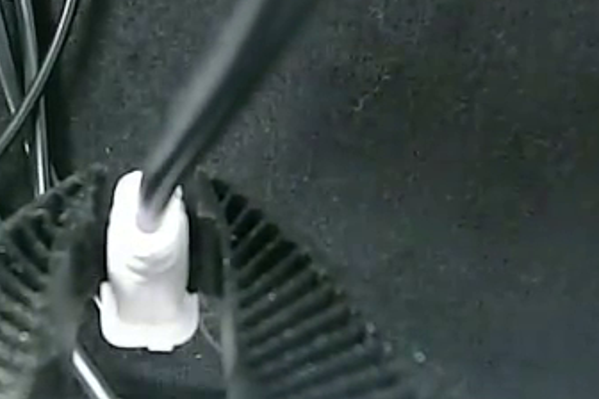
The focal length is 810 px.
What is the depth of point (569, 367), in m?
0.174
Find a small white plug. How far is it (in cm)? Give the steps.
Position in the image: (147, 307)
Edge pixels: (107, 261), (188, 261)
Span in the image = 188 − 107 = 81 px
True span ≈ 1.2 cm
Depth = focal length × true span / span in the image = 810 × 1.2 / 81 = 12.0 cm
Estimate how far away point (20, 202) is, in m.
0.187
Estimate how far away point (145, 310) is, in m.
0.125
